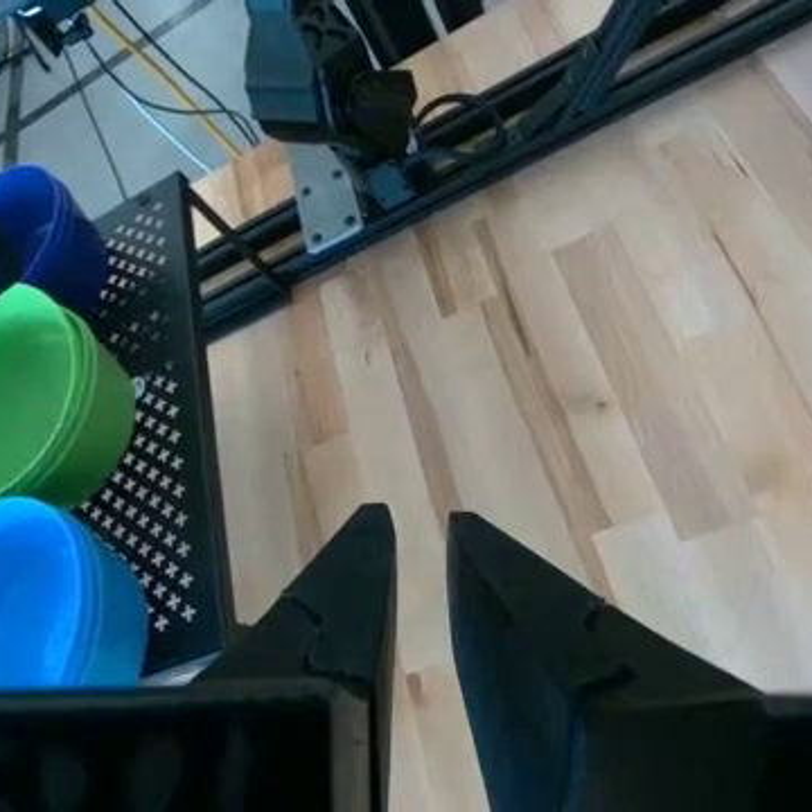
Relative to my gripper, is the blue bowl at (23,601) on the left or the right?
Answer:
left
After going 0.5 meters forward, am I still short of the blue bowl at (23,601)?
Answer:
no
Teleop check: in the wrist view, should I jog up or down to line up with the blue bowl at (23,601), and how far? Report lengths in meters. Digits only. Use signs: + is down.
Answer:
0.16
